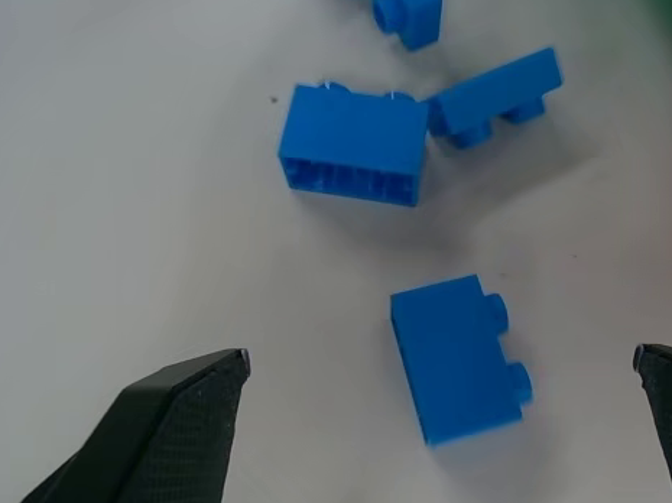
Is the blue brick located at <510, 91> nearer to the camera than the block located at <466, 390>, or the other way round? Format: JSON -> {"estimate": "block"}
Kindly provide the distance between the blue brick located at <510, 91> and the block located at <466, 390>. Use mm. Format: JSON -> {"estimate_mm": 76}
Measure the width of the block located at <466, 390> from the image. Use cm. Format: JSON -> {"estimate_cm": 2.1}
